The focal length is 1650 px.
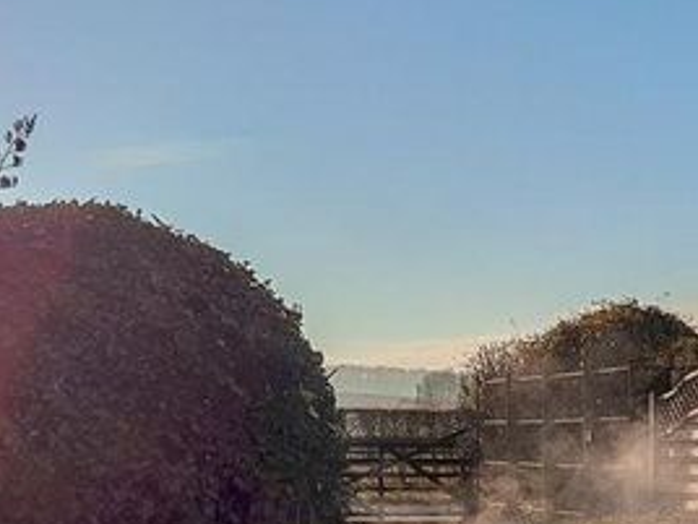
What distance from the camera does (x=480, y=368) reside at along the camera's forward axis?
15.2 metres

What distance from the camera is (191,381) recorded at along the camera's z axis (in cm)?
537

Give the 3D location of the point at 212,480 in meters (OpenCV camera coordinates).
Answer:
(-0.44, 0.71, 5.33)

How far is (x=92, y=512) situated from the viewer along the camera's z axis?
5137 millimetres

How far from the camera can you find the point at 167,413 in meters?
5.28

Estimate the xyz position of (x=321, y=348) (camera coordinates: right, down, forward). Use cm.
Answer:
(-10, 31, 596)

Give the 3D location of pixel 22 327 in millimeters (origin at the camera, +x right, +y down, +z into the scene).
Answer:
(-1032, 208, 5254)

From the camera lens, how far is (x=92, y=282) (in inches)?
213

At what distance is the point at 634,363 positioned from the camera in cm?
1288

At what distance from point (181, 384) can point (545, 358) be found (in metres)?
9.64

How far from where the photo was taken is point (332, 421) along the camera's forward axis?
5.84m

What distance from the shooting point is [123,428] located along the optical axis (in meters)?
5.18

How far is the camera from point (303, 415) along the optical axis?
5662mm
